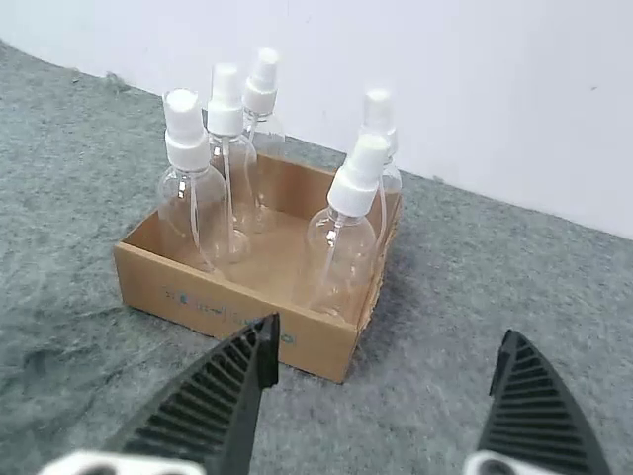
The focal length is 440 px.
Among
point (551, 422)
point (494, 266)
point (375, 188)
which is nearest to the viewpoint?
point (551, 422)

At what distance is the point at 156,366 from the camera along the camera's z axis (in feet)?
0.86

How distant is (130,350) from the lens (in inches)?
10.52

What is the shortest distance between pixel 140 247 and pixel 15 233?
0.391 ft

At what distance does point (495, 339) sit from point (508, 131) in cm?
23.1

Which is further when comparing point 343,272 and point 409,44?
point 409,44

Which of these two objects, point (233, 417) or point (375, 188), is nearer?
point (233, 417)

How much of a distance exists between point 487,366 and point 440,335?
0.115 ft

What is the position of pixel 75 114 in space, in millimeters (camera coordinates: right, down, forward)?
(-270, -135, 484)

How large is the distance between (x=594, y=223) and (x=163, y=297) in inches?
16.83

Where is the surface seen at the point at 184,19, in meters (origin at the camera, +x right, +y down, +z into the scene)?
(-0.155, -0.240, 0.490)

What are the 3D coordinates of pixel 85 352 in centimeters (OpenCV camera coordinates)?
(-14.1, 6.6, 26.2)

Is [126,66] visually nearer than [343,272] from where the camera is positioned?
No

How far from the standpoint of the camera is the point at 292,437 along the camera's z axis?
24.4 cm

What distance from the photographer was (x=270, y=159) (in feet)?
1.19

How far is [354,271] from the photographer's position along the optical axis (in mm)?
262

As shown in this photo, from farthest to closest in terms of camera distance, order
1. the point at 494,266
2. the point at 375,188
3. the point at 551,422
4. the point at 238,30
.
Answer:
the point at 238,30 > the point at 494,266 > the point at 375,188 > the point at 551,422

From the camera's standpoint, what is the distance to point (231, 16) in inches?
18.61

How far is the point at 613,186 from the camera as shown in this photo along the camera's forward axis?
1.449 feet

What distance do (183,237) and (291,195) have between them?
12.9 centimetres

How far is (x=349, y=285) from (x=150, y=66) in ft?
1.38

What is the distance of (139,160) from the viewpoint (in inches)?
16.95

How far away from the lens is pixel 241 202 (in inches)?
13.50
